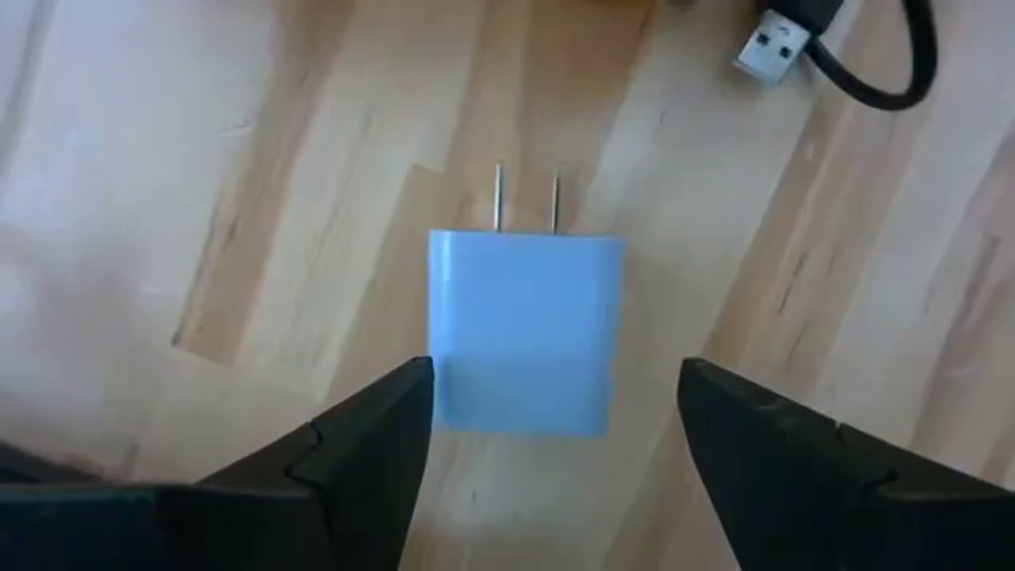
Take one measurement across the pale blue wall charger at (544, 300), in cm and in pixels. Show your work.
True span ≈ 4.1 cm
Edges: (429, 296), (621, 303)
Apparent span = √((621 - 429)² + (303 - 296)²) = 192 px
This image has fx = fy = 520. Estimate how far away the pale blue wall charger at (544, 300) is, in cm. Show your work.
Distance from the camera = focal length × true span / apparent span = 520 × 4.1 / 192 = 11.1 cm
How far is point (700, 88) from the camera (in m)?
0.128
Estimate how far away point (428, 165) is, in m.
0.132
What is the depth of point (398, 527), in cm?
8.4
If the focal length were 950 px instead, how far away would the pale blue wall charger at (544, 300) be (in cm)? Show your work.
Distance from the camera = focal length × true span / apparent span = 950 × 4.1 / 192 = 20.3 cm
